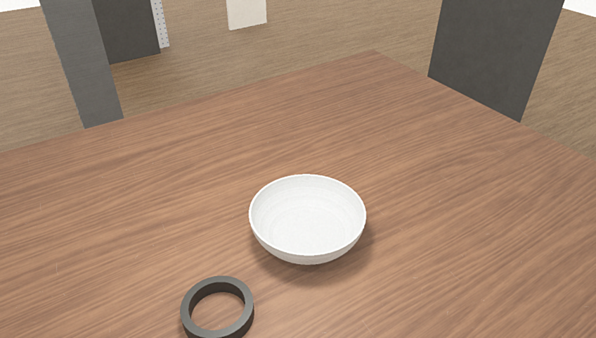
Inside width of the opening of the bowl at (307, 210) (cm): 17.8
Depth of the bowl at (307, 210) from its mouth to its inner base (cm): 5.4
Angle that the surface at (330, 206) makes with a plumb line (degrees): 45
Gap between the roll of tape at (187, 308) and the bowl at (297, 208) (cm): 5.8
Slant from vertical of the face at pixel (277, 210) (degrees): 46
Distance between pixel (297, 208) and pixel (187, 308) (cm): 25.9
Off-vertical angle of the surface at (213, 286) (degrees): 1
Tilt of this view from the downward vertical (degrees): 52
